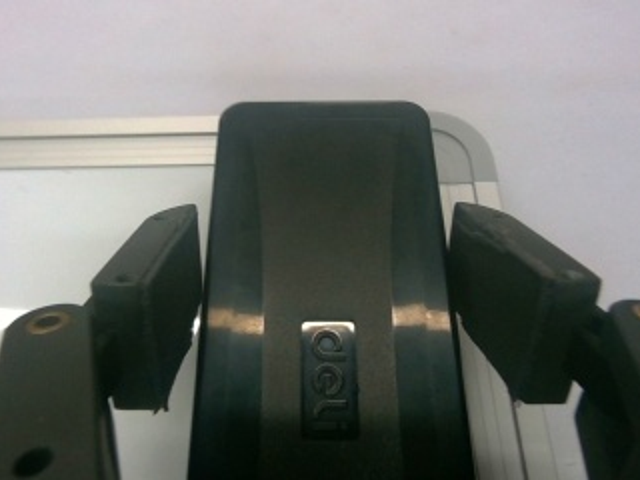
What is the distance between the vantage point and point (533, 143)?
0.155 m

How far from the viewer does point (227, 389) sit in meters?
0.072

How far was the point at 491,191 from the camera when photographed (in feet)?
0.437

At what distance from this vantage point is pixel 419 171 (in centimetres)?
8.7

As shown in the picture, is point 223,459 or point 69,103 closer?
point 223,459

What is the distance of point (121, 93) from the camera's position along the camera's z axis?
158 mm

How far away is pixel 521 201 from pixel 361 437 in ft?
0.348

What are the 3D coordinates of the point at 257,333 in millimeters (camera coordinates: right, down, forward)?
(-11, 16, 76)

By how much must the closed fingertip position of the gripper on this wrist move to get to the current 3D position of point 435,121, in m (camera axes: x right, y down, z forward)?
(0.035, -0.045, 0.030)

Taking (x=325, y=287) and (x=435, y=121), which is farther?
(x=435, y=121)

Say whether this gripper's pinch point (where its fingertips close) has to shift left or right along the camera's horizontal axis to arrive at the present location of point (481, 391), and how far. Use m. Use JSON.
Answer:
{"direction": "right", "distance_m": 0.039}

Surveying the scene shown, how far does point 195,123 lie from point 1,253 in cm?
7.3

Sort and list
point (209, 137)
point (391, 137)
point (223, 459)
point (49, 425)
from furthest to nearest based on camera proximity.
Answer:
point (209, 137), point (391, 137), point (223, 459), point (49, 425)

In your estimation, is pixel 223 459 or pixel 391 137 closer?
pixel 223 459

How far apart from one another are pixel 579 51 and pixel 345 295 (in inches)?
6.19

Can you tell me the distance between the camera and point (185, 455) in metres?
0.109

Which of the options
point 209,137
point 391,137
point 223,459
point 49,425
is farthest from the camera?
point 209,137

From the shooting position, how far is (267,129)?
0.296ft

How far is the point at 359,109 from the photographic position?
9.1 cm

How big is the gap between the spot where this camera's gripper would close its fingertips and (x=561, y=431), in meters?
0.076

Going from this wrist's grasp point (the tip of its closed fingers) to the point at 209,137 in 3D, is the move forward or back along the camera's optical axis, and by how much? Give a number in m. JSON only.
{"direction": "forward", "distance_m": 0.030}

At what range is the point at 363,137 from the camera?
0.089 metres

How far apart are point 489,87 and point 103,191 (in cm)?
14.1

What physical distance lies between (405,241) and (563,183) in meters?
0.094

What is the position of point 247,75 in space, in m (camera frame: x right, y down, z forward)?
(-0.028, -0.063, 0.163)

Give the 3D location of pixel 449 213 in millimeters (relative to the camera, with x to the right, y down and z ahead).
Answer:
(38, -8, 130)

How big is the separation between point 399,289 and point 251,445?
3.7 centimetres
